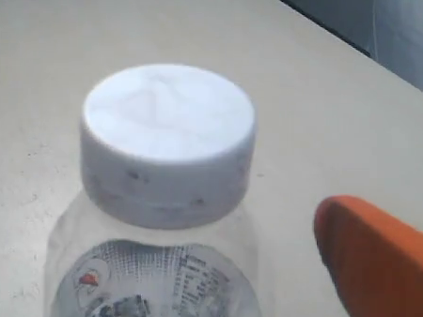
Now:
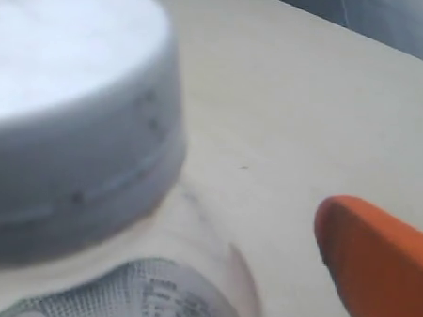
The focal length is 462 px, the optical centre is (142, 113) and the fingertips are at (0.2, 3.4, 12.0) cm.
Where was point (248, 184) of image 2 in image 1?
[260, 189]
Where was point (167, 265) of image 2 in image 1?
[207, 249]
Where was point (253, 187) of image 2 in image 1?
[263, 192]
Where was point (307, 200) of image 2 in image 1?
[308, 205]
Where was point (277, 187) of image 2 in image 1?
[285, 194]
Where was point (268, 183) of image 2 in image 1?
[277, 190]
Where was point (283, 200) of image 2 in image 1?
[288, 206]
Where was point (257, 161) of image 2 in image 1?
[270, 170]
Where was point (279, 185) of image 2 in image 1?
[287, 193]
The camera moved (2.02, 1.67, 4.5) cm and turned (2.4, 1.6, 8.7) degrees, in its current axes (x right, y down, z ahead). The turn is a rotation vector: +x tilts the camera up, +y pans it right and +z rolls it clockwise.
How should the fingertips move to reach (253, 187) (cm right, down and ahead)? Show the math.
In image 1: (263, 192)
Lens distortion: small
Corrected for the turn = (263, 192) rotated by (-2.4, -1.6, -8.7) degrees = (262, 193)
Parallax in x = 262 - 253 = 9 px, too small to triangulate
Depth ~ 35.0 cm
Right of the camera = (x - centre x) * depth / focal length = (253 - 142) * 35.0 / 462 = 8.4 cm
Down from the camera = (y - centre y) * depth / focal length = (187 - 113) * 35.0 / 462 = 5.6 cm
From the fingertips = (right, down, depth) - fingertips = (8.4, 5.6, 35.0) - (0.2, 3.4, 12.0) = (8.2, 2.2, 23.0) cm
Between the fingers? no
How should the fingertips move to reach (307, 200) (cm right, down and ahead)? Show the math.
In image 1: (308, 205)
Lens distortion: small
Corrected for the turn = (308, 205) rotated by (-2.4, -1.6, -8.7) degrees = (308, 199)
Parallax in x = 308 - 307 = 1 px, too small to triangulate
Depth ~ 33.6 cm
Right of the camera = (x - centre x) * depth / focal length = (307 - 142) * 33.6 / 462 = 12.0 cm
Down from the camera = (y - centre y) * depth / focal length = (200 - 113) * 33.6 / 462 = 6.3 cm
From the fingertips = (right, down, depth) - fingertips = (12.0, 6.3, 33.6) - (0.2, 3.4, 12.0) = (11.8, 2.9, 21.6) cm
Between the fingers? no
